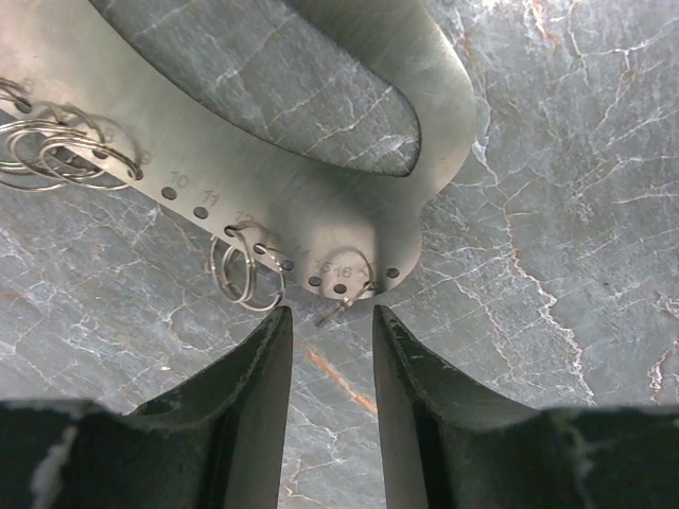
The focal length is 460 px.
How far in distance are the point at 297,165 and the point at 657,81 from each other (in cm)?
8.6

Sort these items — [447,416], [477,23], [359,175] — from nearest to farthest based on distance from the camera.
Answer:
[447,416]
[477,23]
[359,175]

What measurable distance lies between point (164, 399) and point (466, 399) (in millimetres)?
51

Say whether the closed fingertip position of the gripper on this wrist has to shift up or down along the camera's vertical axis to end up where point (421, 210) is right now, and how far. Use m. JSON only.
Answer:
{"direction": "up", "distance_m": 0.031}

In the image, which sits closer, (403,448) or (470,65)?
(403,448)

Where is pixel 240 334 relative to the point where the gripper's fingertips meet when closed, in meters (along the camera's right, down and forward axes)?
(-0.034, 0.011, 0.022)

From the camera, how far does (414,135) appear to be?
115 millimetres

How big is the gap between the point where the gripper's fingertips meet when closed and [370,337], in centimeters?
2.5

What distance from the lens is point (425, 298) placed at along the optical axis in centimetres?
15.1

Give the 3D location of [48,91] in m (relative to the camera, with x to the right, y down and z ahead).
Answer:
(-0.074, -0.041, 0.115)

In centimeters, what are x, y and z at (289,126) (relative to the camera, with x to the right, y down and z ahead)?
(-1.3, -3.2, 11.6)

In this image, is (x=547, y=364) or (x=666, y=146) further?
(x=547, y=364)

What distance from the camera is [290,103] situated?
0.369 feet

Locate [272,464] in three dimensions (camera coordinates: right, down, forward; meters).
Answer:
(-0.015, 0.046, 0.101)

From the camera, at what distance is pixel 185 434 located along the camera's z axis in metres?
0.044

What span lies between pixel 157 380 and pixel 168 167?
0.356 feet

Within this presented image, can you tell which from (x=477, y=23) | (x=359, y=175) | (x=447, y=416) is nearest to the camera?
(x=447, y=416)

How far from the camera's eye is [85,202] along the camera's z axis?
136 millimetres

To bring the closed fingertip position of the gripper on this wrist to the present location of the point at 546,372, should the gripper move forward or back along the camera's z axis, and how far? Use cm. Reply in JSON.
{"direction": "forward", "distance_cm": 2.3}

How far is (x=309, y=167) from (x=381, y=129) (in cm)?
2.2

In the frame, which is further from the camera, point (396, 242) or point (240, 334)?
point (240, 334)

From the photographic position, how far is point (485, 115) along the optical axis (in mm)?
110

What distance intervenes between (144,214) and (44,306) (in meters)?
0.069

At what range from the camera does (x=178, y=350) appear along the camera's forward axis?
0.592ft

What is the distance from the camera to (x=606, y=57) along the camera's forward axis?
0.100 metres

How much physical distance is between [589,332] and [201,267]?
0.435ft

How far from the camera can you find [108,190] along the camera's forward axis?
0.133 meters
